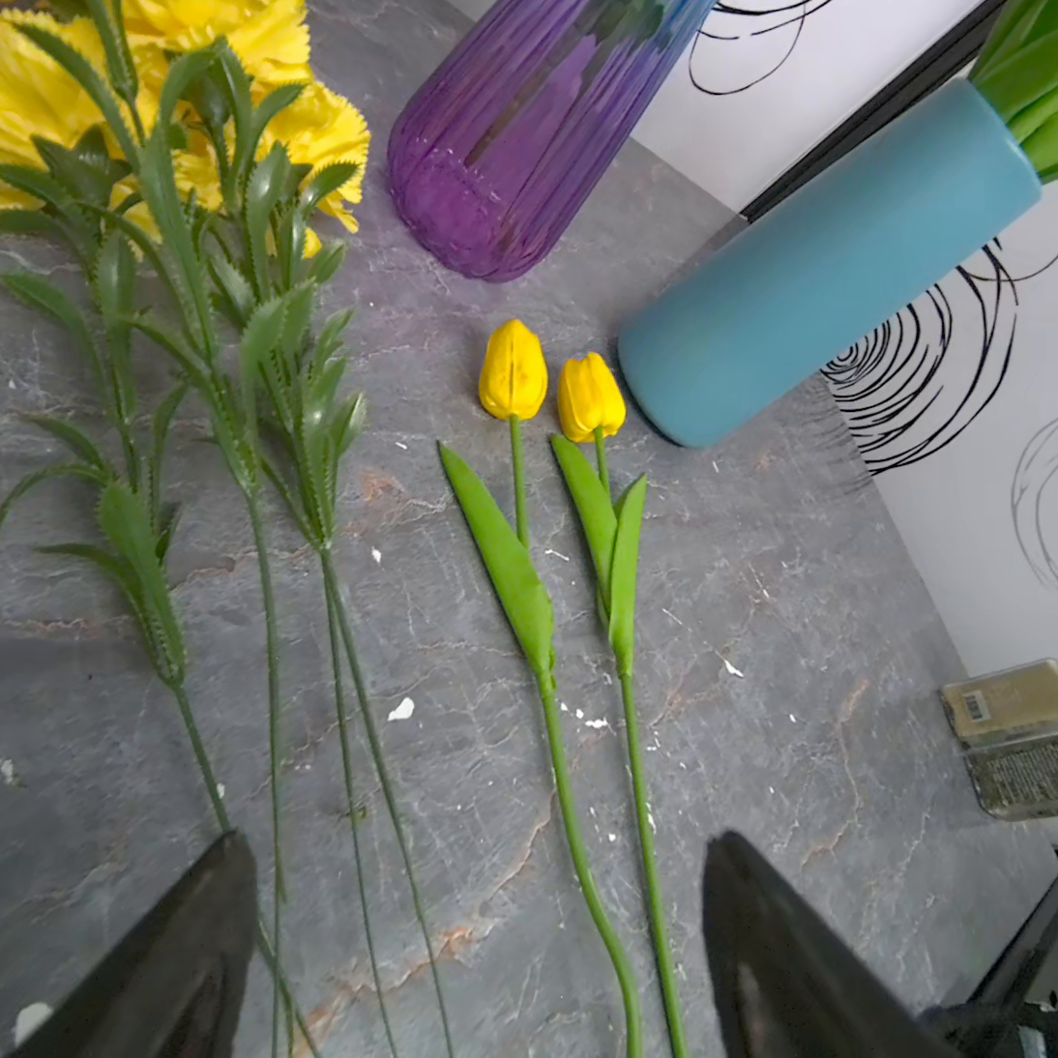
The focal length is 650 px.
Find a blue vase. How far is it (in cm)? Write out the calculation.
Location: (853, 246)
Opposite edges: (777, 206), (869, 330)
Apparent size = sqrt((869 - 777)^2 + (330 - 206)^2) = 154 px
Physical size: about 8.2 cm
Distance from the camera = focal length * physical size / apparent size = 650 * 8.2 / 154 = 34.6 cm
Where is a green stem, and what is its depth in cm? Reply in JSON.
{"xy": [550, 701], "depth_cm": 26.0}
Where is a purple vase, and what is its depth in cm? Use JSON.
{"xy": [512, 129], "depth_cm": 31.0}
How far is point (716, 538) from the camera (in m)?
0.42
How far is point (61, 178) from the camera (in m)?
0.20
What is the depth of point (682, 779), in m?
0.30
